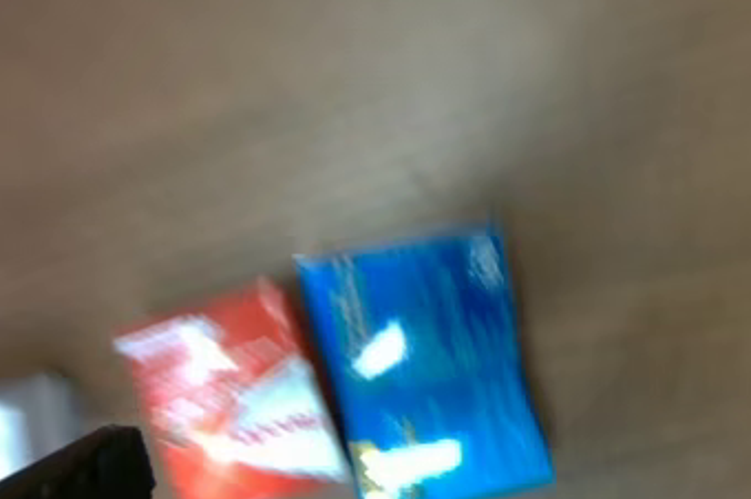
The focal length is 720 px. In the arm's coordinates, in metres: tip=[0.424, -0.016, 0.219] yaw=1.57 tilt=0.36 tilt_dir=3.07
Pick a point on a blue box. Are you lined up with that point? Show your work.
Blue box: at (409, 301)
Going straight down, the gripper lands at: (467, 260)
Error right in the image ≈ -0.023 m
Error up in the image ≈ -0.018 m
Image right, in the arm's axes = (cos(yaw), sin(yaw)) = (cos(1.57), sin(1.57)) = (0.001, 1.000)
Image up, in the arm's axes = (-sin(yaw), cos(yaw)) = (-1.000, 0.001)
Move = error right × image right + error up × image up = -0.023 × (0.001, 1.000) + (-0.018) × (-1.000, 0.001) = (0.018, -0.023) m
Goal = tip + move = (0.424, -0.016) + (0.018, -0.023) = (0.442, -0.039) m
Distance to move = √(0.018² + (-0.023)²) = 0.029 m
Lined up (within 0.02 m)? 0.029 ≥ 0.02, so no
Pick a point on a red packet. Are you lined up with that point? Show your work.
Red packet: at (244, 431)
Going straight down, the gripper lands at: (467, 260)
Error right in the image ≈ -0.092 m
Error up in the image ≈ -0.073 m
Image right, in the arm's axes = (cos(yaw), sin(yaw)) = (cos(1.57), sin(1.57)) = (0.001, 1.000)
Image up, in the arm's axes = (-sin(yaw), cos(yaw)) = (-1.000, 0.001)
Move = error right × image right + error up × image up = -0.092 × (0.001, 1.000) + (-0.073) × (-1.000, 0.001) = (0.073, -0.092) m
Goal = tip + move = (0.424, -0.016) + (0.073, -0.092) = (0.497, -0.108) m
Distance to move = √(0.073² + (-0.092)²) = 0.117 m
Lined up (within 0.02 m)? 0.117 ≥ 0.02, so no
